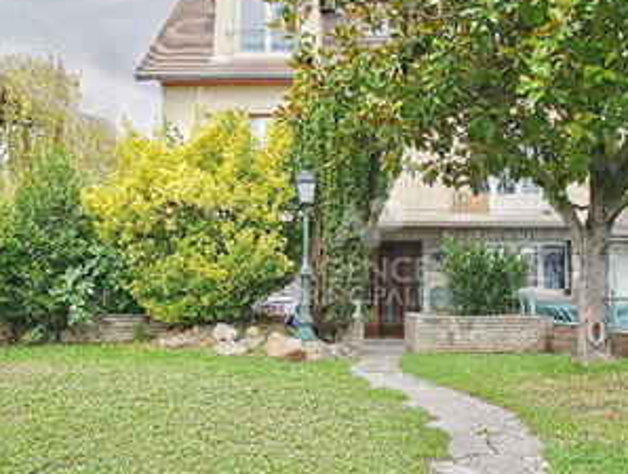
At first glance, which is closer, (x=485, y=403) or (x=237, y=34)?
(x=485, y=403)

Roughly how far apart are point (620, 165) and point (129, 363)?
7.55 m

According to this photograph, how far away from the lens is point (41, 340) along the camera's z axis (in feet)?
35.4

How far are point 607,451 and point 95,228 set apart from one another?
915cm

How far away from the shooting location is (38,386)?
6.53 metres

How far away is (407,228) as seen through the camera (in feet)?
51.0

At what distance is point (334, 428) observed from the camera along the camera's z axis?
16.9 feet

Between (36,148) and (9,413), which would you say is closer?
(9,413)

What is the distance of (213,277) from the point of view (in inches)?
397

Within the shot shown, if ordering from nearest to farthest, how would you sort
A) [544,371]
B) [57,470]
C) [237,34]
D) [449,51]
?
1. [57,470]
2. [449,51]
3. [544,371]
4. [237,34]

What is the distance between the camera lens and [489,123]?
637cm

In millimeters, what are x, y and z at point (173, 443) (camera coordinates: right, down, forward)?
(-1087, 1640, 4557)

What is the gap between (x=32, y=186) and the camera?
427 inches

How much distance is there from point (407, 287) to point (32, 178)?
9.42 meters

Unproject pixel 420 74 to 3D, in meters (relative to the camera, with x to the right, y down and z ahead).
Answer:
(1.21, -1.80, 6.36)

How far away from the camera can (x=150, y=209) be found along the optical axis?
10.2 meters

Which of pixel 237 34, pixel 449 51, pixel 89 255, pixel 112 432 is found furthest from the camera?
pixel 237 34

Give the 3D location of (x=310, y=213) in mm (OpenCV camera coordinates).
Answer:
(-14, -427, 11076)

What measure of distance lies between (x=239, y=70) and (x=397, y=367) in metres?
8.87

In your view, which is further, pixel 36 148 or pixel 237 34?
pixel 237 34

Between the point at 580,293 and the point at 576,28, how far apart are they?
4409 millimetres

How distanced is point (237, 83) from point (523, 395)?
11.0 m

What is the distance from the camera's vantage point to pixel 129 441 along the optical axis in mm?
4583
